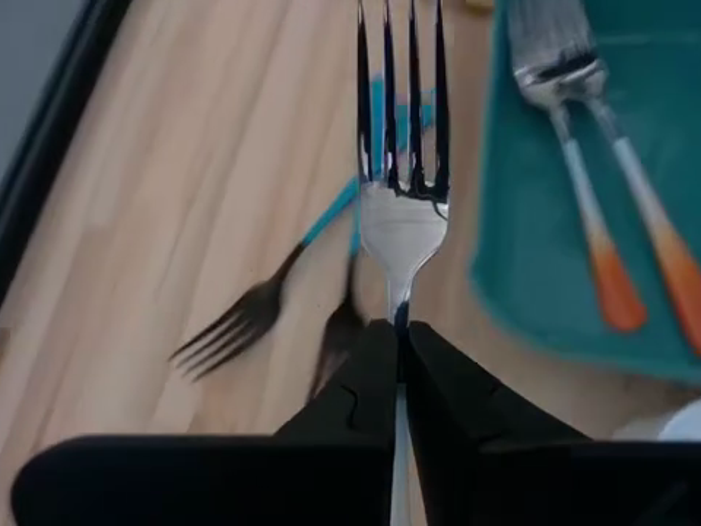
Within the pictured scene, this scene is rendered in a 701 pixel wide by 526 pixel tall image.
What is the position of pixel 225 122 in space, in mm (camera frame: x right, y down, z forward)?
(-82, -92, 313)

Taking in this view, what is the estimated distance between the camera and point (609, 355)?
21.5cm

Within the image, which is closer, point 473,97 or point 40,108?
point 473,97

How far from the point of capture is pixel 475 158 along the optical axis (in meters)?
0.266

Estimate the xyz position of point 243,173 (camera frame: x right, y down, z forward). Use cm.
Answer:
(-6.7, -5.6, 29.8)

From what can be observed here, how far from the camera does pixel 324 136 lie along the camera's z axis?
11.52 inches

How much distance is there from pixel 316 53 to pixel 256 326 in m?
0.183

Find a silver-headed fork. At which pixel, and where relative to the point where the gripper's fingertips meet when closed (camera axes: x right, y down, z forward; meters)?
[402,219], offset (-0.001, -0.030, 0.001)

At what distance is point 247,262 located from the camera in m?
0.280

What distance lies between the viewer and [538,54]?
24.2 cm

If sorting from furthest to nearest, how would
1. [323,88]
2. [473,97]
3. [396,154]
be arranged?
[323,88] > [473,97] > [396,154]

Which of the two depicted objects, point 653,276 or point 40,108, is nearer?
point 653,276

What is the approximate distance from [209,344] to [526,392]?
171mm

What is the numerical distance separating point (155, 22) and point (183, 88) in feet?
0.227

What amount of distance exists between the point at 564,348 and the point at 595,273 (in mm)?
43

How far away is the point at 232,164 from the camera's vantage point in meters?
0.302

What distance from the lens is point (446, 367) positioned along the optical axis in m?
0.080

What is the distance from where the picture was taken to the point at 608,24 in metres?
0.255
